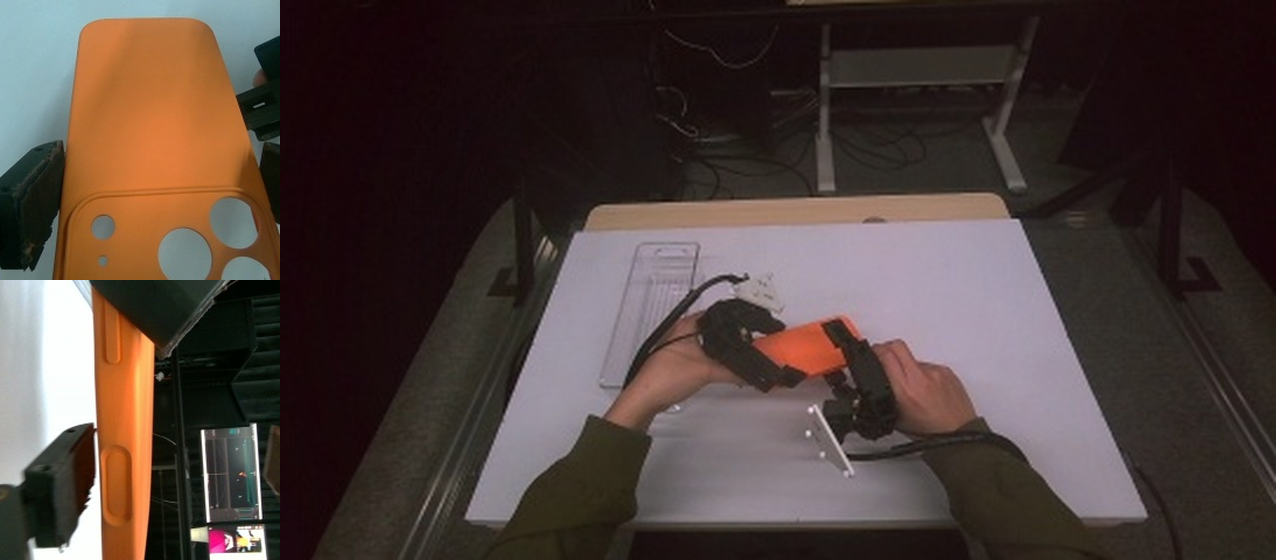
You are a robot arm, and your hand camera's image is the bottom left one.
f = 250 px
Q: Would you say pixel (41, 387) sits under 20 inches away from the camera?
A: Yes.
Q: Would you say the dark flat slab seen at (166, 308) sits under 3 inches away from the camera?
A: Yes.
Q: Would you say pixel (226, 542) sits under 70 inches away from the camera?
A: Yes.
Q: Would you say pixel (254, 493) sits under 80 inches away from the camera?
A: Yes.
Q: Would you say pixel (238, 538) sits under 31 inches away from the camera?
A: No.
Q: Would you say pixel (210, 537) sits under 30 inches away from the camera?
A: No.
